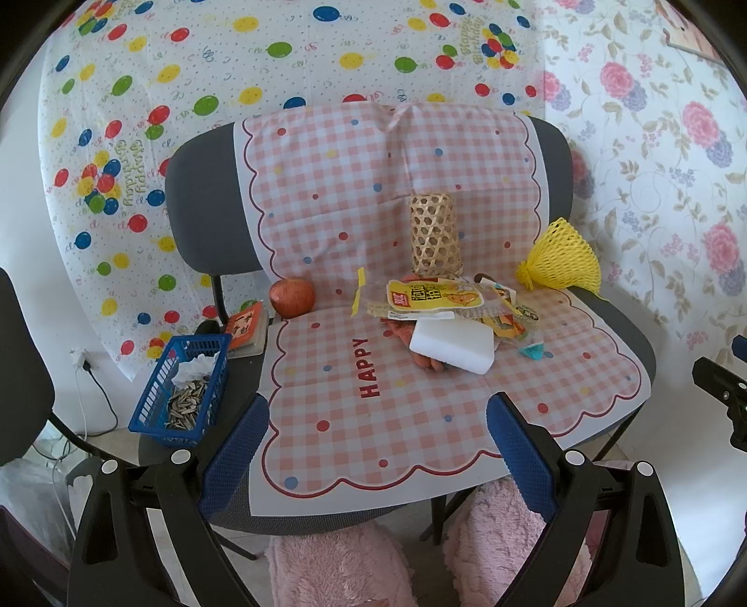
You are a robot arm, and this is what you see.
**To get to the apple, must the white foam block @ (460, 342) move right or left in the picture?
[A] left
[B] right**
[A]

**So in this shot, is the woven bamboo tube right or left of the apple?
[A] right
[B] left**
[A]

**is a 0.1m opening between the fingers wide enough for the apple?
[A] No
[B] Yes**
[B]

